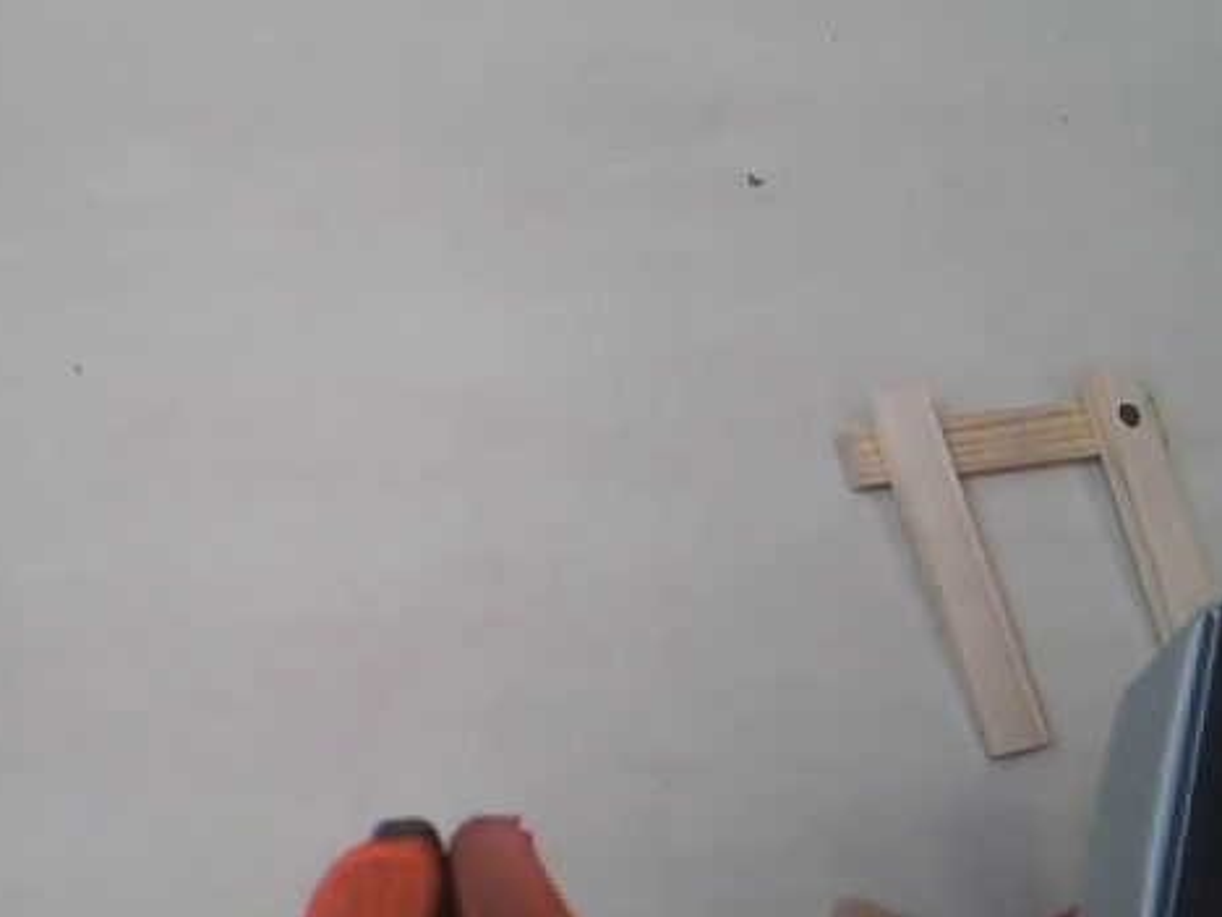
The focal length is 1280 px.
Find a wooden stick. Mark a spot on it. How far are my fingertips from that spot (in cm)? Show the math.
Where the fingertips would meet: at (456, 911), depth ≈ 12.0 cm
Wooden stick: at (943, 534), depth ≈ 37.9 cm
Forward = object depth − fingertip depth = 37.9 − 12.0 = 25.9 cm
Right of the fingertips ≈ 14.6 cm
Down from the fingertips ≈ -4.2 cm
Distance = √(forward² + right² + down²) = √(25.9² + 14.6² + (-4.2)²) = 30.0 cm
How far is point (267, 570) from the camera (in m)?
0.34
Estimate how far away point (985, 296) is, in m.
0.43
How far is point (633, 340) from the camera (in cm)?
39.0
